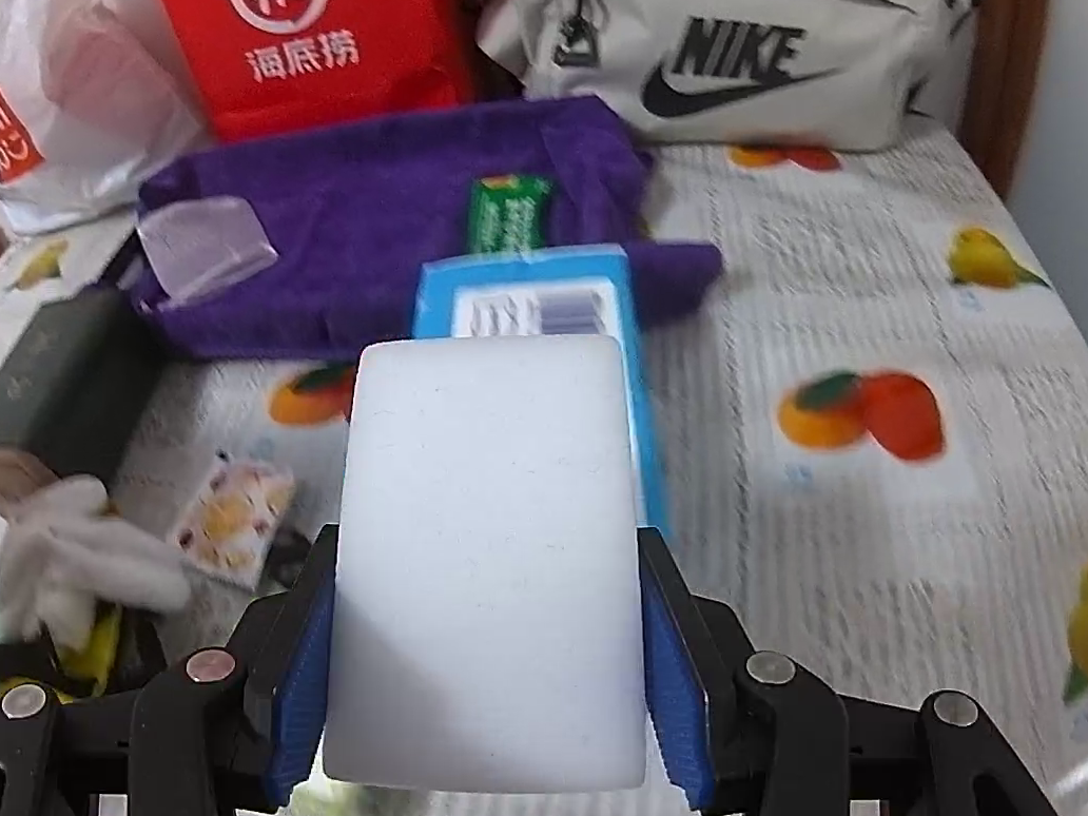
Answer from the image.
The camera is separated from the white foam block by 9.5 cm.
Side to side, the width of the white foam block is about 4.8 cm.
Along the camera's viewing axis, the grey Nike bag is 35.7 cm out.
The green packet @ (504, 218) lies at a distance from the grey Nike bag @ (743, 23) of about 21.0 cm.
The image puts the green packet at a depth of 38.3 cm.
